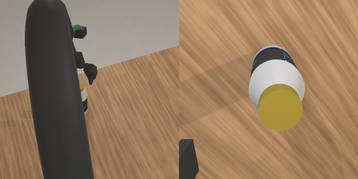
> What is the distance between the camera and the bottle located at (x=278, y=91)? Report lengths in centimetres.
15.2 cm.
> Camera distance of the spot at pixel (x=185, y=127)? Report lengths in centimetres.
30.8 cm.
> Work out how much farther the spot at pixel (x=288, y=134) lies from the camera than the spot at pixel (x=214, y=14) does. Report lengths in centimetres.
5.3 cm.
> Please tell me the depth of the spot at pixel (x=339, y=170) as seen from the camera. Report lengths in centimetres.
33.9 cm.
